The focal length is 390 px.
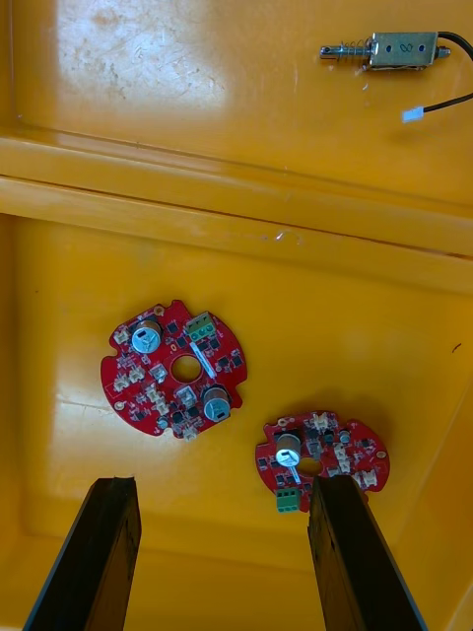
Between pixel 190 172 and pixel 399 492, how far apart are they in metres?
0.277

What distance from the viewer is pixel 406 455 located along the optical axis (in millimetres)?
277

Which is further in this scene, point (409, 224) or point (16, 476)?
point (16, 476)

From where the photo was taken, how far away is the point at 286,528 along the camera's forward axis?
0.306 metres

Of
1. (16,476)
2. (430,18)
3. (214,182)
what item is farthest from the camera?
(16,476)

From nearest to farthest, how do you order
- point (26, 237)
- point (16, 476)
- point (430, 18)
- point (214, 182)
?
point (214, 182) < point (430, 18) < point (26, 237) < point (16, 476)

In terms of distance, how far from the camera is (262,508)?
0.981 feet

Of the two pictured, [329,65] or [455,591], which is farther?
[455,591]

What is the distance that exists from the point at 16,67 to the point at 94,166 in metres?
0.100

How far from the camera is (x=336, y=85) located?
0.198 meters

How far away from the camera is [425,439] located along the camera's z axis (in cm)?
27.3

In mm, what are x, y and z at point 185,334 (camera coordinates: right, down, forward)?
(-26, 18, 240)

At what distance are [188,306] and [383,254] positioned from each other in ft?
0.399

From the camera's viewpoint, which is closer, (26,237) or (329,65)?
(329,65)

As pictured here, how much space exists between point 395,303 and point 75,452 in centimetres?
24.7

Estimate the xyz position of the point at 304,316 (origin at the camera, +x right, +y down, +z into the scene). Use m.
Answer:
(0.048, 0.007, 0.243)

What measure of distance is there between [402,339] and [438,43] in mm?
162

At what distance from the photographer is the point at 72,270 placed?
9.32 inches

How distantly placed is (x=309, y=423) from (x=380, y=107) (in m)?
0.192

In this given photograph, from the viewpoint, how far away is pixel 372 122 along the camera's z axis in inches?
8.03

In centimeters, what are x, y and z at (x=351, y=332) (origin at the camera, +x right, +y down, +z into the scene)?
(7.9, 1.7, 24.6)

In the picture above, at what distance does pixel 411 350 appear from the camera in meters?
0.249

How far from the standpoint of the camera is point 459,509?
0.817 ft
